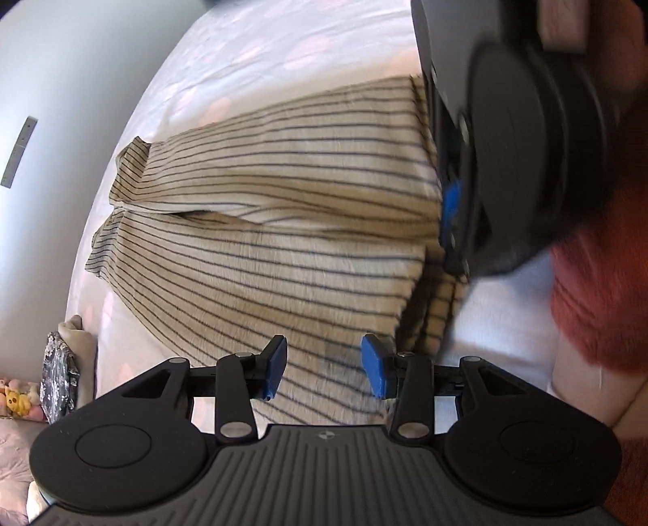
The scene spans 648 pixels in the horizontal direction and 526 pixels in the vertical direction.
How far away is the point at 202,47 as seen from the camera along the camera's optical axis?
572 millimetres

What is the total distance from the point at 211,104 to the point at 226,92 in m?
0.04

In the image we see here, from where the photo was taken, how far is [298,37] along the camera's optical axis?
0.30 m

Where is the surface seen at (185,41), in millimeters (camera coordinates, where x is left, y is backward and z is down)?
(523, -804, -860)

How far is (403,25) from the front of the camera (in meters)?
0.20

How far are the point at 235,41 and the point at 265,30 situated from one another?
109mm

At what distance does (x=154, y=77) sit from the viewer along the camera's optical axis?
0.89m

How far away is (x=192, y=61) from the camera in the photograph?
573mm

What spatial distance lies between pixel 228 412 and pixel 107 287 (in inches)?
21.48

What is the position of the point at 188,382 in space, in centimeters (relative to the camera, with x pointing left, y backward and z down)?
(4.4, -8.6, 3.6)

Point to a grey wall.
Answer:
(49,73)

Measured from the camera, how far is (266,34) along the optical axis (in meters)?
0.36

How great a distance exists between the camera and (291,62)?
283 mm

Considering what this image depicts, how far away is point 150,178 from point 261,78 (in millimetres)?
215

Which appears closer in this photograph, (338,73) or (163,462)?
(163,462)

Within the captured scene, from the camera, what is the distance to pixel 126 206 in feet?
1.23

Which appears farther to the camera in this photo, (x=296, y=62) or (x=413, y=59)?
(x=296, y=62)

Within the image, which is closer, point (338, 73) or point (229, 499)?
point (229, 499)
